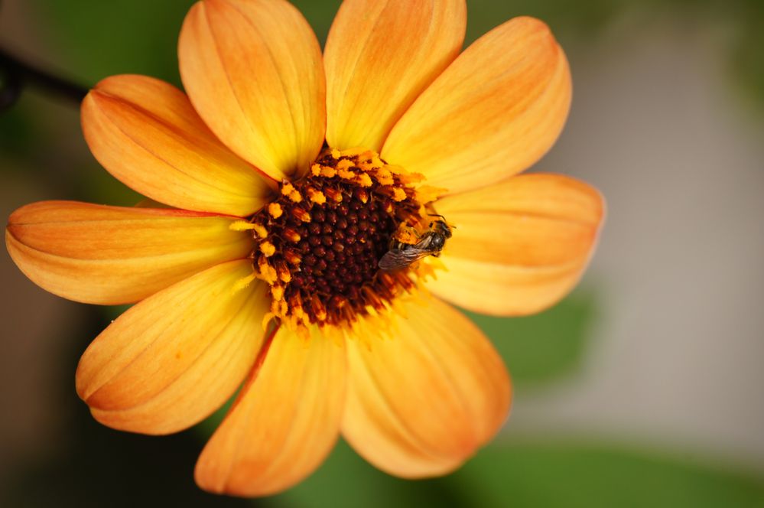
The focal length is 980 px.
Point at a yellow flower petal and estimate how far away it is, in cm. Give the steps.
Position in the image: (115, 247)
Opposite edges: (8, 249), (251, 247)
Apparent span = sqrt((251 - 8)^2 + (249 - 247)^2) = 243 px
Actual span: about 2.3 cm
Depth = focal length * actual span / apparent span = 980 * 2.3 / 243 = 9.3 cm
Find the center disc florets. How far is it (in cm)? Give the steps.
Position in the image: (336, 239)
Opposite edges: (280, 318), (388, 165)
Apparent span = sqrt((388 - 280)^2 + (318 - 165)^2) = 187 px
Actual span: about 2.0 cm
Depth = focal length * actual span / apparent span = 980 * 2.0 / 187 = 10.5 cm
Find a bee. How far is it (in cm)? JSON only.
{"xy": [417, 249], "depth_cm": 10.2}
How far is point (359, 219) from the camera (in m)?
0.108
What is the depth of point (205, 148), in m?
0.096
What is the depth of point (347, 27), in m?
0.095
